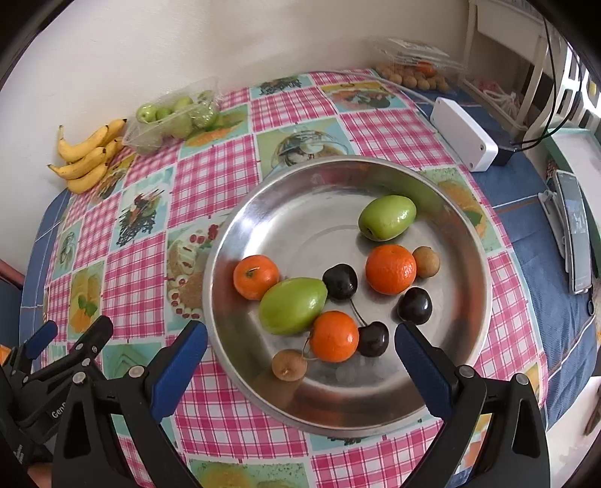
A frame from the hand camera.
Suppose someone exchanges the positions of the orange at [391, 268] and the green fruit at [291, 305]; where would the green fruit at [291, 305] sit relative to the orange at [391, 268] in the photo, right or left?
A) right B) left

A

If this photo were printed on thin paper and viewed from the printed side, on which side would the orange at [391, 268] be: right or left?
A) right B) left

A

